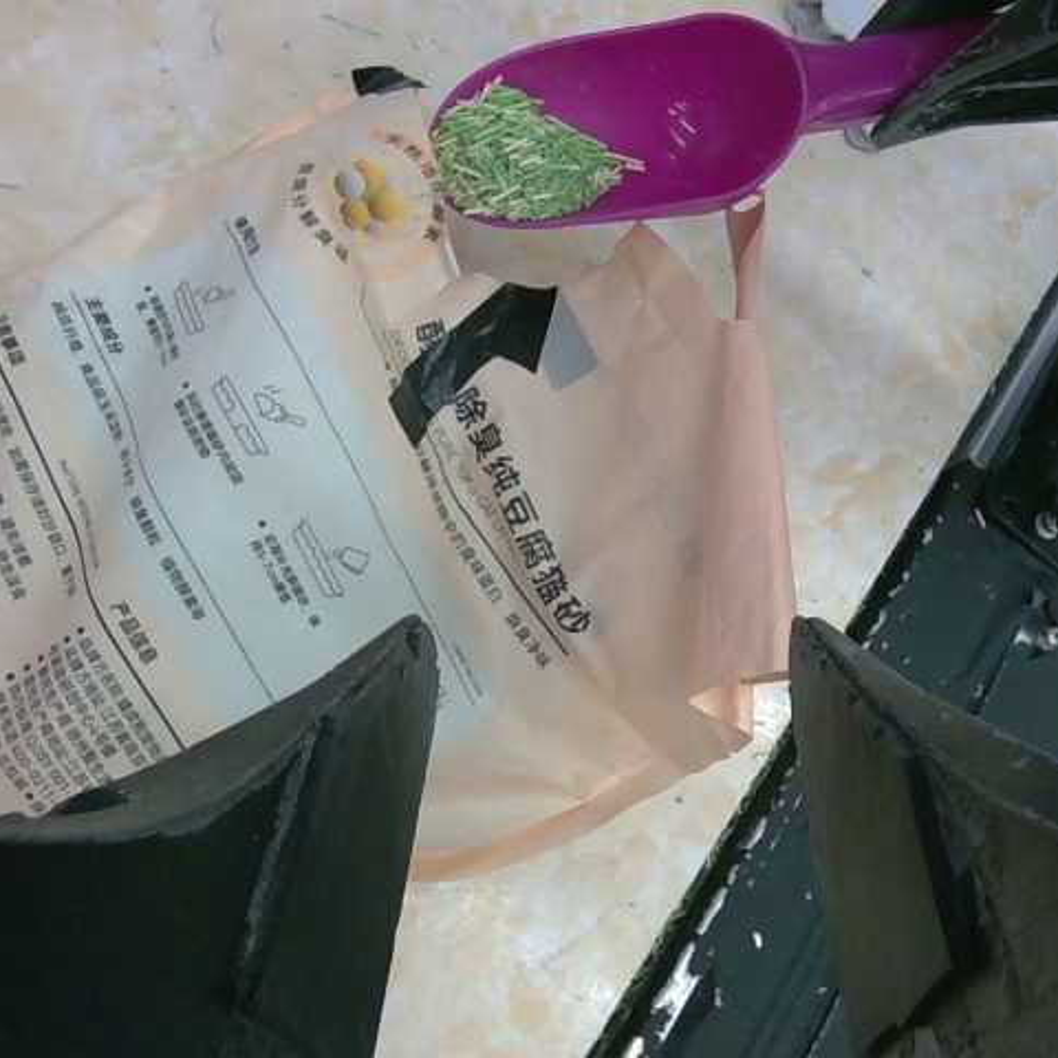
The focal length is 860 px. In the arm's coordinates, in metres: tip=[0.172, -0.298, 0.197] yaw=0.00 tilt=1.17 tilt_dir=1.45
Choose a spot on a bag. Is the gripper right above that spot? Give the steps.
Bag: pixel (217, 441)
Going straight down, the gripper lands at: (503, 705)
Error right in the image ≈ -0.086 m
Error up in the image ≈ 0.064 m
Image right, in the arm's axes = (cos(yaw), sin(yaw)) = (cos(0.00), sin(0.00)) = (1.000, 0.000)
Image up, in the arm's axes = (-sin(yaw), cos(yaw)) = (0.000, 1.000)
Move = error right × image right + error up × image up = -0.086 × (1.000, 0.000) + 0.064 × (0.000, 1.000) = (-0.086, 0.064) m
Target = tip + move = (0.172, -0.298) + (-0.086, 0.064) = (0.086, -0.234) m
Length of the move = √((-0.086)² + 0.064²) = 0.107 m
Lined up (within 0.02 m)? 0.107 ≥ 0.02, so no
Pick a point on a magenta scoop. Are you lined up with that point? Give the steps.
Magenta scoop: pixel (708, 98)
Going straight down, the gripper lands at: (503, 705)
Error right in the image ≈ 0.054 m
Error up in the image ≈ 0.198 m
Image right, in the arm's axes = (cos(yaw), sin(yaw)) = (cos(0.00), sin(0.00)) = (1.000, 0.000)
Image up, in the arm's axes = (-sin(yaw), cos(yaw)) = (0.000, 1.000)
Move = error right × image right + error up × image up = 0.054 × (1.000, 0.000) + 0.198 × (0.000, 1.000) = (0.054, 0.198) m
Target = tip + move = (0.172, -0.298) + (0.054, 0.198) = (0.226, -0.100) m
Length of the move = √(0.054² + 0.198²) = 0.205 m
Lined up (within 0.02 m)? 0.205 ≥ 0.02, so no
